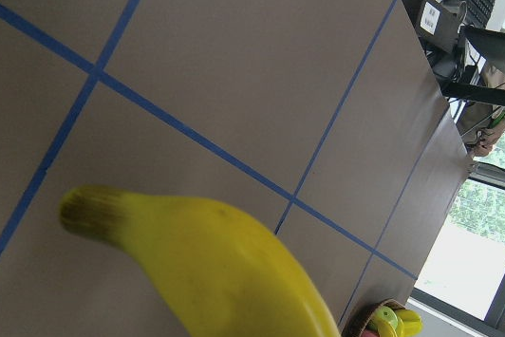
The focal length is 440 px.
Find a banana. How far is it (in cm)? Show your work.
Location: (242, 295)
Opposite edges: (184, 324), (278, 240)
Apparent size = sqrt((278 - 184)^2 + (324 - 240)^2) = 126 px
Real size: about 4.7 cm
Depth = focal length * real size / apparent size = 440 * 4.7 / 126 = 16.4 cm
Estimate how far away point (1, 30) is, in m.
0.351
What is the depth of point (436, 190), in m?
1.206
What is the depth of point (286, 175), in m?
0.688
